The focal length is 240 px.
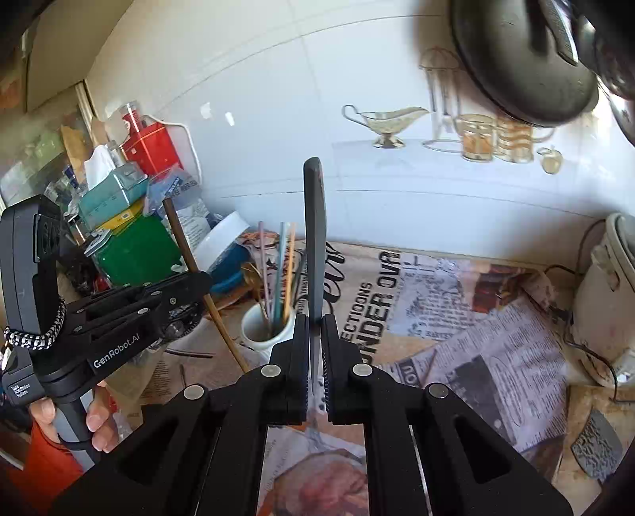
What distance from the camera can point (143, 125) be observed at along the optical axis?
18.44 inches

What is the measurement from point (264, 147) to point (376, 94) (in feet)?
0.790

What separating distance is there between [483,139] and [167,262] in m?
0.693

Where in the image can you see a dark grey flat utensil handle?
[314, 230]

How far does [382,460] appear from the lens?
0.042m

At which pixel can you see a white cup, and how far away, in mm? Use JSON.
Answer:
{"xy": [260, 329], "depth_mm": 394}

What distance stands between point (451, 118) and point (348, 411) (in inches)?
14.88

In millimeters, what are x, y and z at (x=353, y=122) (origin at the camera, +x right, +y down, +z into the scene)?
(68, -222, 342)

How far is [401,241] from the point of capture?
0.463m

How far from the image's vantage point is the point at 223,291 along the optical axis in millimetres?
547

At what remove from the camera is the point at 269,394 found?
0.071m

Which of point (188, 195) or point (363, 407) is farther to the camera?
point (188, 195)

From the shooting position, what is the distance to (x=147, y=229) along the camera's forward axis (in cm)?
48.4

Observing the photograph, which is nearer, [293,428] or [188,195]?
[293,428]

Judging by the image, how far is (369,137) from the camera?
1.146 feet

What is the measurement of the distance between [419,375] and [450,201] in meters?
0.289

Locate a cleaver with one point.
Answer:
[599,448]

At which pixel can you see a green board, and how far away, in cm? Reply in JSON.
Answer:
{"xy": [135, 247], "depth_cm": 45.9}

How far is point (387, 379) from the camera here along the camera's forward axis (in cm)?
7.3

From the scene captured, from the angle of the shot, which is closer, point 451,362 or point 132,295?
point 132,295

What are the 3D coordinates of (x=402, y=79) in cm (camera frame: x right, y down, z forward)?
(13.0, -26.0, 25.9)
